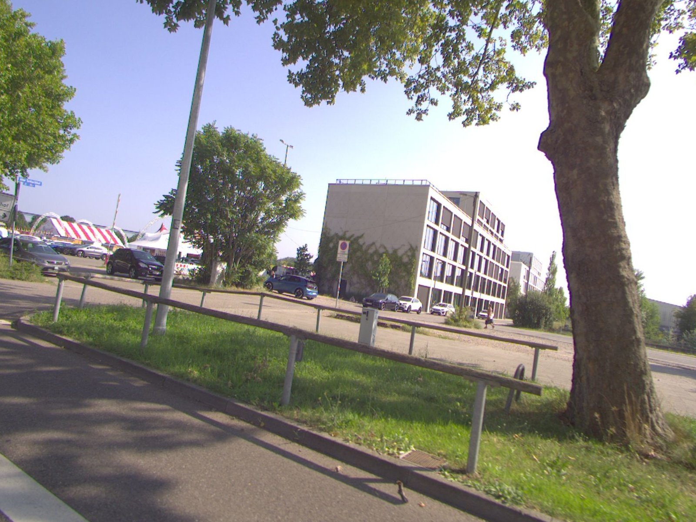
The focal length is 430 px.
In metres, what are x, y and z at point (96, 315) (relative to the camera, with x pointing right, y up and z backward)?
(-4.24, -0.89, -7.31)

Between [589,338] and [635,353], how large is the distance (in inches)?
18.4

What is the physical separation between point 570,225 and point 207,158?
83.6ft

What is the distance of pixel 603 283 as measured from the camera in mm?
4940

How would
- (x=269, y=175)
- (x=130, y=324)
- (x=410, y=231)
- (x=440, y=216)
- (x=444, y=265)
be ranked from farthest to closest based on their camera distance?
(x=444, y=265)
(x=440, y=216)
(x=410, y=231)
(x=269, y=175)
(x=130, y=324)

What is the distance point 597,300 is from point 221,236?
23740mm

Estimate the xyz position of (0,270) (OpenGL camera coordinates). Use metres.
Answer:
(-12.26, -0.34, -15.40)

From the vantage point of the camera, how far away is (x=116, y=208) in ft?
110

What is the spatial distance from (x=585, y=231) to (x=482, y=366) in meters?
4.96

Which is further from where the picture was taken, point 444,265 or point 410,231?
point 444,265

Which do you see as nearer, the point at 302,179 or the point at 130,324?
the point at 130,324

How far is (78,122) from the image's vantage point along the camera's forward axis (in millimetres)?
24577

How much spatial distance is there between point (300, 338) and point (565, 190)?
556cm

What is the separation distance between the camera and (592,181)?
5.22 metres

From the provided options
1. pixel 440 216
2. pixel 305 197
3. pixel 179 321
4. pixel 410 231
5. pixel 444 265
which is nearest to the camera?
pixel 179 321

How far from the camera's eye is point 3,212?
15883mm

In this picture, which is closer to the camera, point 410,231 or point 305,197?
point 305,197

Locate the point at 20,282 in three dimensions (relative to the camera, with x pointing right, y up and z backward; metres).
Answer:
(-10.72, -0.67, -14.27)

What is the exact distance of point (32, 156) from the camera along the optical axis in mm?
21874

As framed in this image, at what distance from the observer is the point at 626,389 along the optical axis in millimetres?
4684

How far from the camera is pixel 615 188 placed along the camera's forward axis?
517cm

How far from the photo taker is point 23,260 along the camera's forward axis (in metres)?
16.2

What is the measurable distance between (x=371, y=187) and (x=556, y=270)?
114ft
